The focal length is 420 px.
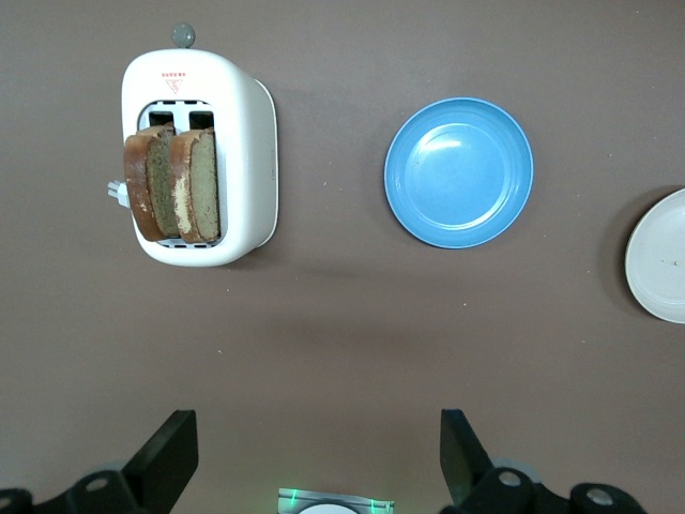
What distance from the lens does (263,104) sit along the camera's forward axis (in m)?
0.495

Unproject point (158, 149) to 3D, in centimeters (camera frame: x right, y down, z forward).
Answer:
(-17.5, -10.5, 38.6)

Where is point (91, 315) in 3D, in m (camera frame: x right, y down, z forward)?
(-0.393, 0.083, 0.636)

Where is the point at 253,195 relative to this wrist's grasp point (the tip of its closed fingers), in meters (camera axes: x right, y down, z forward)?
(-0.091, -0.134, 0.287)

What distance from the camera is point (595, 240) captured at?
589 millimetres

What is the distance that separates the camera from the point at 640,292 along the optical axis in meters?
0.590

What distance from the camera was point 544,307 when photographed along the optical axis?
61.2 cm

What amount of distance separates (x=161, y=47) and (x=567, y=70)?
1.777ft

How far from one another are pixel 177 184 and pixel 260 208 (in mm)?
129

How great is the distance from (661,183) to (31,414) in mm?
1027

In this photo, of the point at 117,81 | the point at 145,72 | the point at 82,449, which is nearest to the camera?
the point at 145,72

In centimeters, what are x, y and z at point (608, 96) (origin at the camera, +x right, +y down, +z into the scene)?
(35.0, -21.9, 54.7)

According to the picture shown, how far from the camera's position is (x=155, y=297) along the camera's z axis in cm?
62.7

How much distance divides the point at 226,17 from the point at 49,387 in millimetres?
627

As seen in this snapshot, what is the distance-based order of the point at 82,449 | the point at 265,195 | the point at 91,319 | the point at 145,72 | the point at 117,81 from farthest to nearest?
the point at 82,449 → the point at 91,319 → the point at 117,81 → the point at 265,195 → the point at 145,72

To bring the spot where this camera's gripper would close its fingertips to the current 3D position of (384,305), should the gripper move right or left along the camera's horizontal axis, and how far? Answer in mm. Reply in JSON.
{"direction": "right", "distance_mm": 68}

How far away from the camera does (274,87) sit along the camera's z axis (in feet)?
1.830

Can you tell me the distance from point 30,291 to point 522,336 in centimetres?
75.4

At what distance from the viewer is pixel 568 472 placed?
670 mm

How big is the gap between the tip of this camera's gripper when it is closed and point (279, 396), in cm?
52.3

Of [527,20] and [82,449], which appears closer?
[527,20]

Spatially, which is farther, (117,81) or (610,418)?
(610,418)

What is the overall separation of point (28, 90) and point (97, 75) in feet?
0.333

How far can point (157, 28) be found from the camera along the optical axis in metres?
0.547

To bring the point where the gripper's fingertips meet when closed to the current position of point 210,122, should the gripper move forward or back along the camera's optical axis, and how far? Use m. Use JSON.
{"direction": "forward", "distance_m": 0.275}

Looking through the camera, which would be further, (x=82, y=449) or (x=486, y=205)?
(x=82, y=449)

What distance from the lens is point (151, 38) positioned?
55.0 centimetres
